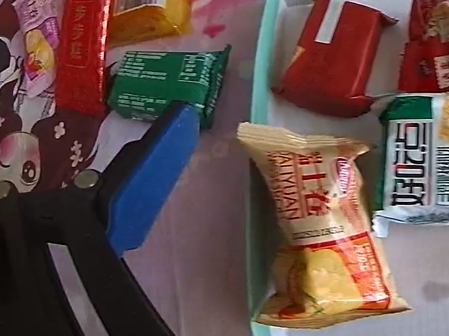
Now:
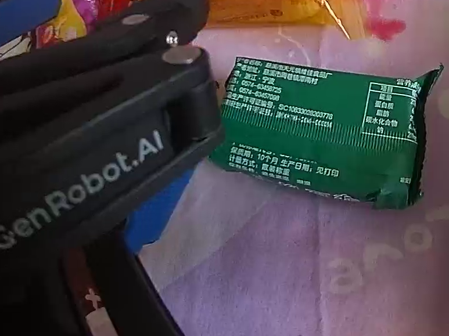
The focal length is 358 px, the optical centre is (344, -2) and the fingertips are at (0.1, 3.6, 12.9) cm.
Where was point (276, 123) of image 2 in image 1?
[140, 80]
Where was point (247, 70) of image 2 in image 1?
[129, 56]
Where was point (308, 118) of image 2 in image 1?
[154, 76]
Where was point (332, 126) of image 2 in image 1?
[165, 79]
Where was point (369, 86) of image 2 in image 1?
[184, 57]
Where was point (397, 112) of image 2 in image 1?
[197, 69]
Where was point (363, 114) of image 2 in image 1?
[180, 71]
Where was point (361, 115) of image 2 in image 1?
[179, 72]
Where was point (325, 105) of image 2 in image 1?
[163, 69]
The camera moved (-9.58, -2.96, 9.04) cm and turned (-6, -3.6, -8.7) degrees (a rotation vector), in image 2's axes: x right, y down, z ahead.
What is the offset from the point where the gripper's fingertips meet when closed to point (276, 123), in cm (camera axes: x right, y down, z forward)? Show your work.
Same point in image 1: (140, 80)
Lens distortion: too large to triangulate
Depth by eye ≈ 11.1 cm
Right of the camera ≈ -2.2 cm
Down from the camera ≈ 4.1 cm
From the fingertips = (right, down, depth) - fingertips = (-2.2, 4.1, 11.1) - (0.1, 3.6, 12.9) = (-2.3, 0.5, -1.8) cm
Would the fingertips close on that exact spot? maybe
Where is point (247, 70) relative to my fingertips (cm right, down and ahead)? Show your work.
Same point in image 1: (129, 56)
Lens distortion: too large to triangulate
Depth by eye ≈ 12.2 cm
Right of the camera = (x - centre x) · depth / focal length = (247 - 344) · 12.2 / 358 = -3.3 cm
Down from the camera = (y - centre y) · depth / focal length = (70 - (-2)) · 12.2 / 358 = 2.5 cm
From the fingertips = (right, down, depth) - fingertips = (-3.3, 2.5, 12.2) - (0.1, 3.6, 12.9) = (-3.4, -1.1, -0.7) cm
Would the fingertips close on that exact spot? maybe
